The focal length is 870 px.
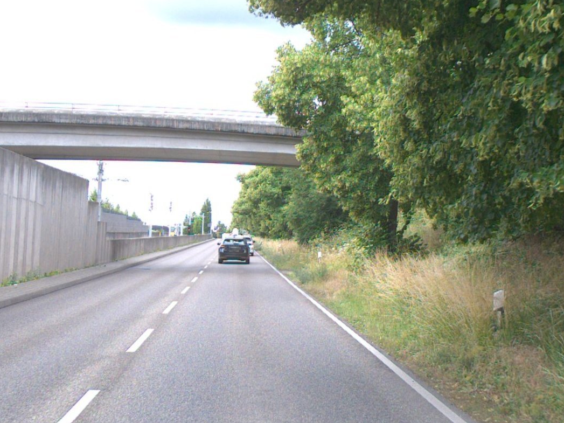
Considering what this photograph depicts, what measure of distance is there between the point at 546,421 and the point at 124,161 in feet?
119

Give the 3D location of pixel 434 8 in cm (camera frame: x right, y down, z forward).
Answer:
(168, -212, 965)

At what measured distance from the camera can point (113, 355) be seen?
11.4m

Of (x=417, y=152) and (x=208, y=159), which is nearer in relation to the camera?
(x=417, y=152)

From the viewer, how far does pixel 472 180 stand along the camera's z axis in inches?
452

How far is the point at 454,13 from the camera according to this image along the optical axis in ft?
31.6

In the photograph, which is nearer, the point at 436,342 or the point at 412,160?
the point at 412,160

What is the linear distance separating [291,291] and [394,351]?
1376 cm

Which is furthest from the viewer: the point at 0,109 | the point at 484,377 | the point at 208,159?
the point at 208,159

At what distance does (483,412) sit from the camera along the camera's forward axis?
7911 millimetres

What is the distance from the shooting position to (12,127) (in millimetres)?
37383

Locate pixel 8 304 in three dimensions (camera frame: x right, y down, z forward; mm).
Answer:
(-5824, 1892, 18375)

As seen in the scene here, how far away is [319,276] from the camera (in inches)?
1138

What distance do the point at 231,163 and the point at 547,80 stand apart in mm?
35448

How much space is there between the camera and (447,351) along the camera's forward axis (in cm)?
1117

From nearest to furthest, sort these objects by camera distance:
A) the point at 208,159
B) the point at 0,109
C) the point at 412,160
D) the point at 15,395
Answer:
1. the point at 15,395
2. the point at 412,160
3. the point at 0,109
4. the point at 208,159

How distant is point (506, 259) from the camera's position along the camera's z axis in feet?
53.3

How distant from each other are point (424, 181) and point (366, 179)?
10.9 metres

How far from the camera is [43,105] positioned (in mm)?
37891

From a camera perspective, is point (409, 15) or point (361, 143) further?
point (361, 143)

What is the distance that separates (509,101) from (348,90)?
51.3ft

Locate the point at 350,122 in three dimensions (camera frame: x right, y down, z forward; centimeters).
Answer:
(172, -211, 2178)

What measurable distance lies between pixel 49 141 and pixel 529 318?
30.2m
